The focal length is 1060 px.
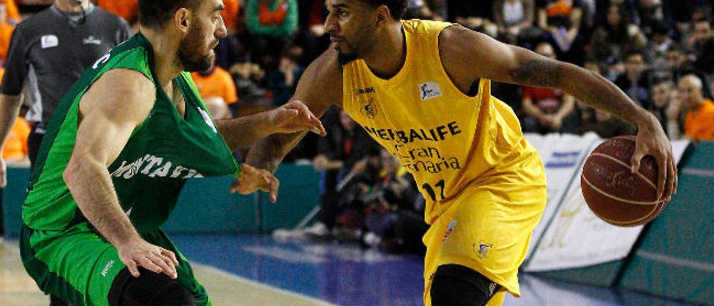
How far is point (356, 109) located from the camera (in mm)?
4711

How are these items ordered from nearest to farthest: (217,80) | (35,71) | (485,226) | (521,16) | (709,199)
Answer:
(485,226) → (35,71) → (709,199) → (217,80) → (521,16)

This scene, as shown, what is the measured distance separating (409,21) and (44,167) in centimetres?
180

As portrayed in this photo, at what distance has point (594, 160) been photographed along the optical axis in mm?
4418

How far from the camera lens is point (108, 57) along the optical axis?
12.0 feet

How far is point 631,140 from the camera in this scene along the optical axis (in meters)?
4.27

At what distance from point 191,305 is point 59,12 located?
338 cm

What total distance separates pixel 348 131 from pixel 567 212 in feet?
12.1

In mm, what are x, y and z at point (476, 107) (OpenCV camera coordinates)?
(513, -194, 4555)

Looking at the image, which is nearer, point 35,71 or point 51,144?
point 51,144

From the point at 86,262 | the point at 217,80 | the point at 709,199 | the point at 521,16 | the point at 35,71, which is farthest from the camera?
the point at 521,16

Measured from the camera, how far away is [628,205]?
425 centimetres

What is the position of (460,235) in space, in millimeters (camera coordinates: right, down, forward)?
(432, 344, 4410)

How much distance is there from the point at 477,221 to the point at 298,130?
0.84 meters

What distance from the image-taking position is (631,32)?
14.1 meters

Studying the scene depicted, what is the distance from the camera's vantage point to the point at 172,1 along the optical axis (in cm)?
363

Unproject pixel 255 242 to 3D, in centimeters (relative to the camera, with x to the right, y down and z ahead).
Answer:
(-109, 97, 1148)

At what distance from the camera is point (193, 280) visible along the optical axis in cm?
373

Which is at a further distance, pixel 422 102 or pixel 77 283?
pixel 422 102

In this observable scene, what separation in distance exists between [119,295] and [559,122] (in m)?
8.61

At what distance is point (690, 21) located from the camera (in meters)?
15.2

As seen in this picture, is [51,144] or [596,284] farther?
[596,284]

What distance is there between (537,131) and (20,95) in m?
6.44
